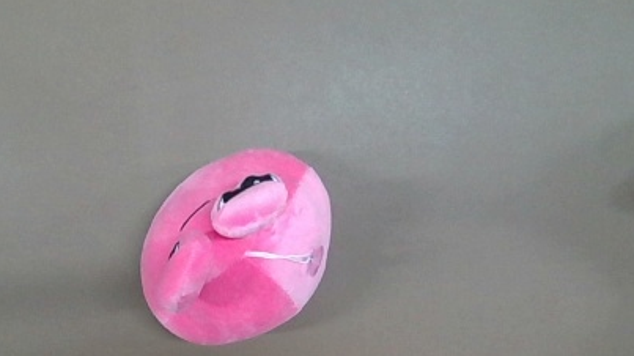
I'm curious how wide the toy at <236, 243> is. In cm, please. Answer: 16.7
What's the depth to the toy at <236, 243> in cm? Answer: 45.5
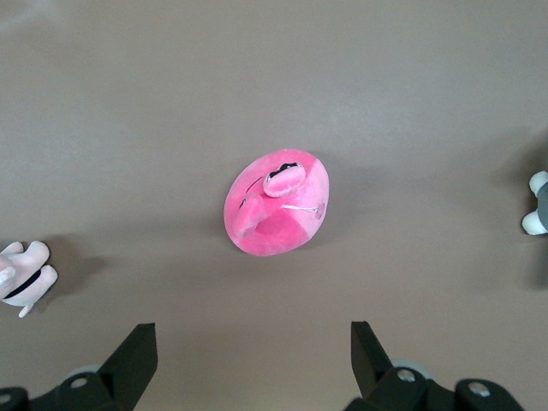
I'm curious how wide the pink toy at <276, 200> is. In cm, please. Answer: 16.8
What's the depth to the pink toy at <276, 200> in cm? Answer: 44.9
